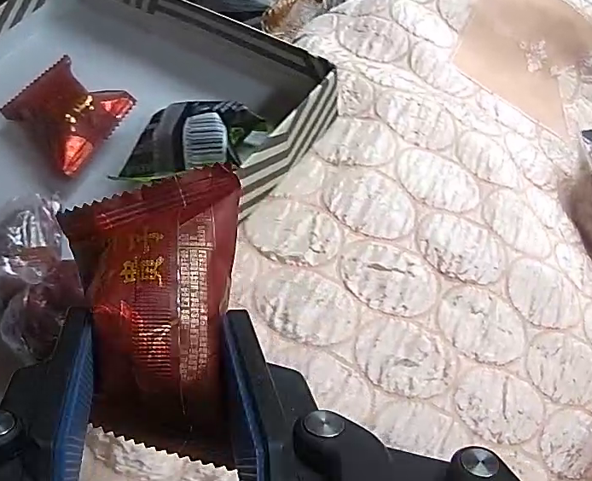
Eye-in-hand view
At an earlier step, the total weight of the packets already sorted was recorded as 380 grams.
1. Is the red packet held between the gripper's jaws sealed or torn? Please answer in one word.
Sealed
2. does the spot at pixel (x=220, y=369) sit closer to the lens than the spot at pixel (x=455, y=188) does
yes
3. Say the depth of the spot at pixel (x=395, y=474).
7.9 cm
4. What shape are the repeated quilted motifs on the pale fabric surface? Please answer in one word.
Oval
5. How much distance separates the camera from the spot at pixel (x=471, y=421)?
19.7 cm
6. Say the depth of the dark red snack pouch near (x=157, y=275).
11.2 cm
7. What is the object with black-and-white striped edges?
An open box
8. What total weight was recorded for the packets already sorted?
The recorded total weight was 380 grams.
